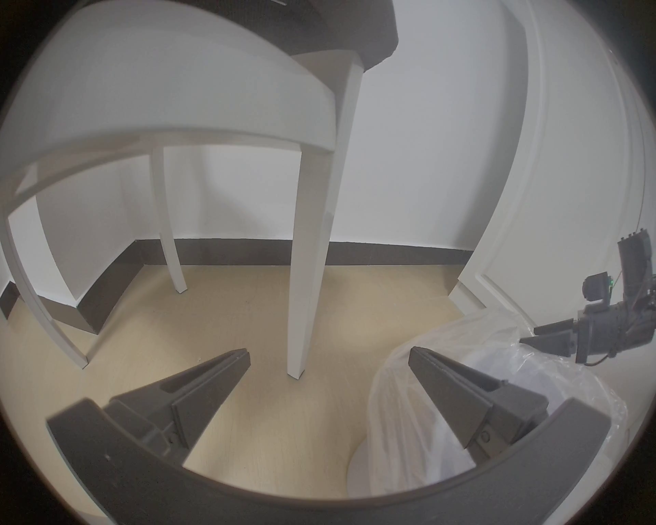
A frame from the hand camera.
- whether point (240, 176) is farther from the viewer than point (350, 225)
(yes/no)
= No.
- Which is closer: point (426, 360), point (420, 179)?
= point (426, 360)
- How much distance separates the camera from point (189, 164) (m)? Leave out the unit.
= 0.334
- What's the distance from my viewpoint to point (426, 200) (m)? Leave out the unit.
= 0.566
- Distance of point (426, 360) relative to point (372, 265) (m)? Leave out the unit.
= 0.604
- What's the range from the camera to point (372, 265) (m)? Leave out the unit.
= 0.664
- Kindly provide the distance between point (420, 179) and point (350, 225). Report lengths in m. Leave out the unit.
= 0.287
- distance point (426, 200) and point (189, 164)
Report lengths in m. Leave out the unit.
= 0.739
